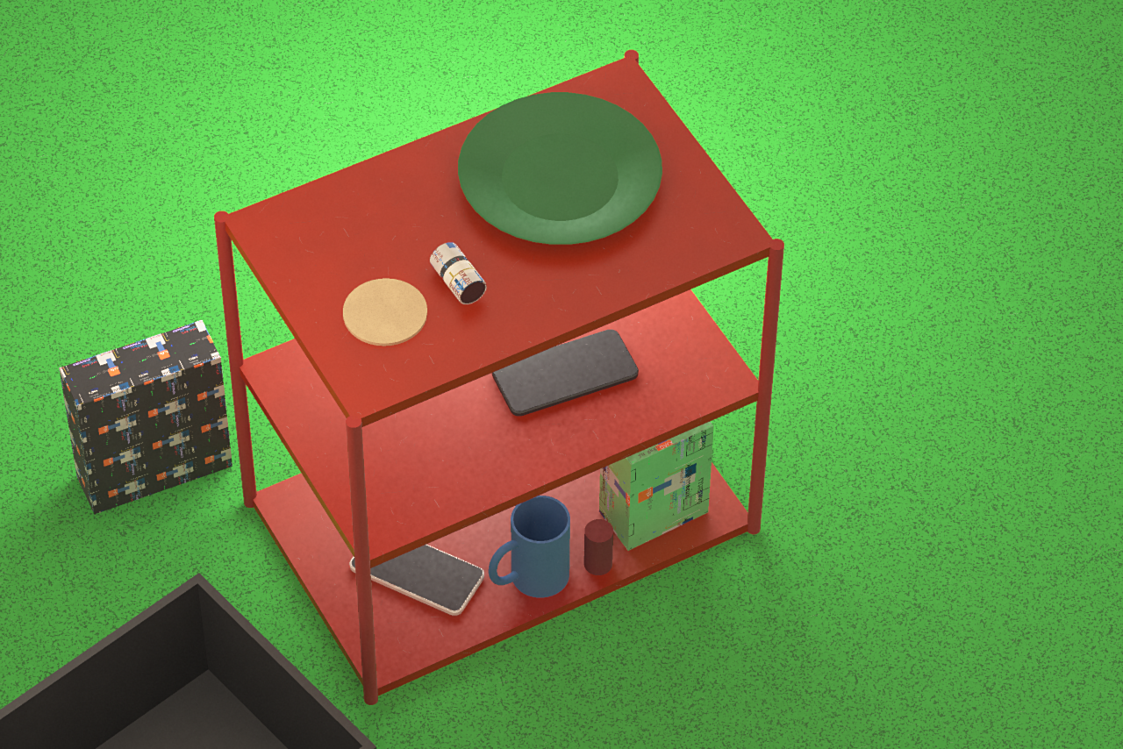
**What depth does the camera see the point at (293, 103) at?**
4.58 meters

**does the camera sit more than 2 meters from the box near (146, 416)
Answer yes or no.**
Yes

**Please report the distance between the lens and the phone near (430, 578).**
4.09 meters

